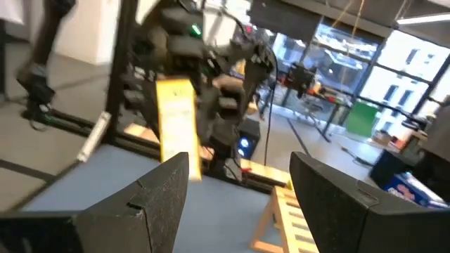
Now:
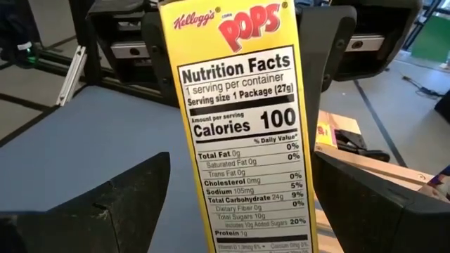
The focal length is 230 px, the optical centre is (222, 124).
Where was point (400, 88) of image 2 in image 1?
[340, 157]
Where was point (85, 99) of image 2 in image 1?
[102, 156]
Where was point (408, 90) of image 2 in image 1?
[346, 159]
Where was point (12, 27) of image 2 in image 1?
[43, 92]
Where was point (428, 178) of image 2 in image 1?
hidden
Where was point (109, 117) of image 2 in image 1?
[125, 173]
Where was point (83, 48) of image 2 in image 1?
[108, 115]
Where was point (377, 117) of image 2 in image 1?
hidden
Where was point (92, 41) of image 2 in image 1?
[116, 110]
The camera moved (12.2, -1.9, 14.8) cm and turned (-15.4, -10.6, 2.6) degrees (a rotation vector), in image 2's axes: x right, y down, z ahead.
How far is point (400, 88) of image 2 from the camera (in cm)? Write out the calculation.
In image 1: (340, 157)
Lens distortion: small
Without the rotation = (340, 157) rotated by (15.4, 10.6, -2.6) degrees = (401, 88)
Shift in x = 401 - 400 = 1 px, too small to triangulate
Estimated depth ~ 327.6 cm
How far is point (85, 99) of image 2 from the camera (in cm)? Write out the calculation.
In image 1: (102, 156)
Lens distortion: small
Without the rotation = (102, 156) rotated by (15.4, 10.6, -2.6) degrees = (152, 98)
Shift in x = 152 - 85 = 67 px
Pixels from centre = 152 - 222 = -70 px
Depth = (focal length * move right - pixels from centre * move ahead) / shift = (230 * 12.2 - (-70) * 14.8) / 67 = (2806 - (-1036)) / 67 = 3842 / 67 = 57.3 cm
